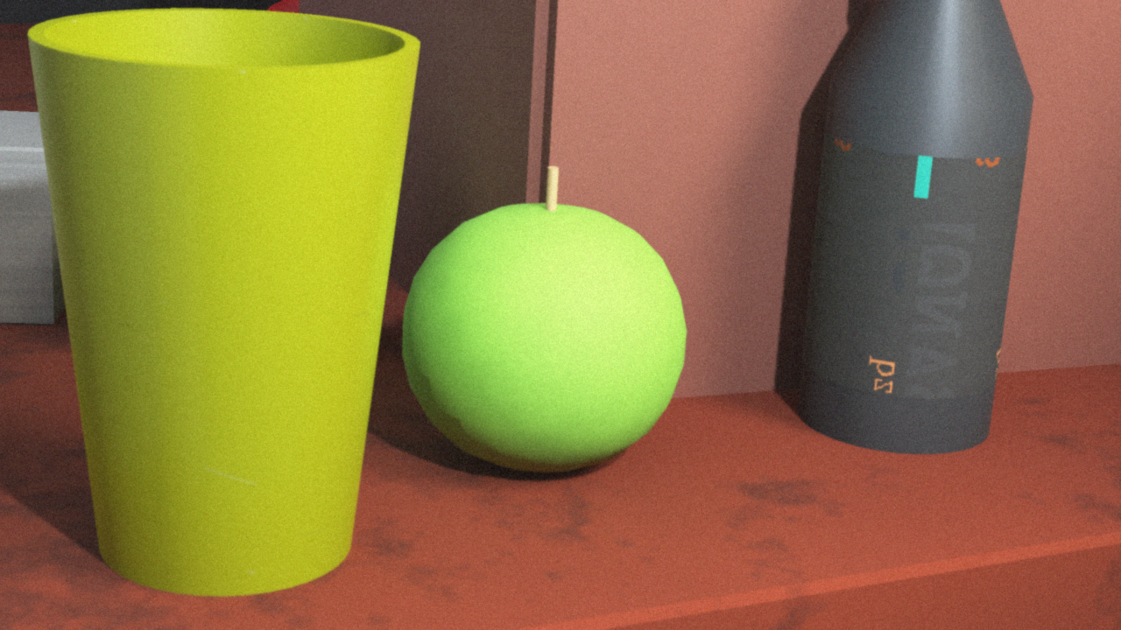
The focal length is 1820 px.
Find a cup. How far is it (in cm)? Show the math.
Location: (223, 276)
Edge pixels: (65, 302), (384, 302)
Apparent span = 384 − 65 = 319 px
Real span ≈ 6.2 cm
Distance from the camera = focal length × real span ÷ apparent span = 1820 × 6.2 ÷ 319 = 35.4 cm
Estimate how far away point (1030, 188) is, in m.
0.51
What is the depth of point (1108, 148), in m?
0.52
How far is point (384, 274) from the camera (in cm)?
36.5
